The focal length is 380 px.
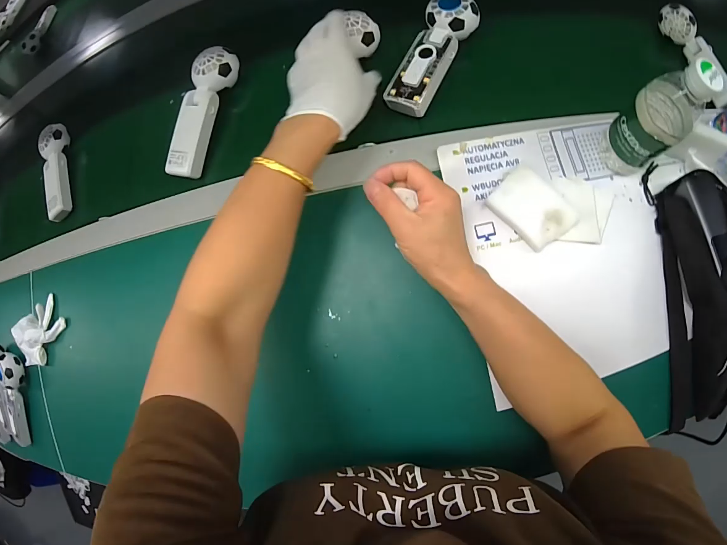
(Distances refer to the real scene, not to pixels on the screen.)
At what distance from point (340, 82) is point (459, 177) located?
0.506 feet

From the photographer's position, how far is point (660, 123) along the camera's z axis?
0.853ft

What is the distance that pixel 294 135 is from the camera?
0.302 meters

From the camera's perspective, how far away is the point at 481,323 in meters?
0.313

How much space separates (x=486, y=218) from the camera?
36.7cm

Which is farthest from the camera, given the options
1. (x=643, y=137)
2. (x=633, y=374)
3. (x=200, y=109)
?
(x=200, y=109)

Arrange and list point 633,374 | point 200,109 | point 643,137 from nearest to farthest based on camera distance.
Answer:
point 643,137
point 633,374
point 200,109

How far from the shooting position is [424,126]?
386 millimetres

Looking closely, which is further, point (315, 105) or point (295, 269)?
point (295, 269)

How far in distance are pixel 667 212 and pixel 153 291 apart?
62.0 cm

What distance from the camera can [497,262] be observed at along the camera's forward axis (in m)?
0.362

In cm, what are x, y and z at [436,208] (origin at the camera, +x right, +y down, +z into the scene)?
(5.9, -5.2, 30.1)

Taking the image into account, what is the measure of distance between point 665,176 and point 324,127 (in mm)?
393

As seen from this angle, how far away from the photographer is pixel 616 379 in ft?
1.100

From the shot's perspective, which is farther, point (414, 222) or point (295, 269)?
point (295, 269)

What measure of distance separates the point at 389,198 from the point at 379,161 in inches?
3.54

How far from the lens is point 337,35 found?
34.1cm

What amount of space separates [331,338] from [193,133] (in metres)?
0.286

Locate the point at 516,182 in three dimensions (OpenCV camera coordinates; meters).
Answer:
(0.149, -0.087, 0.343)

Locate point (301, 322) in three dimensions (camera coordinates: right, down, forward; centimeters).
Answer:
(-6.5, 5.2, 39.0)

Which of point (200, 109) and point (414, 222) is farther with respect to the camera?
point (200, 109)

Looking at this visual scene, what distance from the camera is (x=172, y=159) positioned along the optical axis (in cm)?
40.1

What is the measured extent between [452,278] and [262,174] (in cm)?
17.7
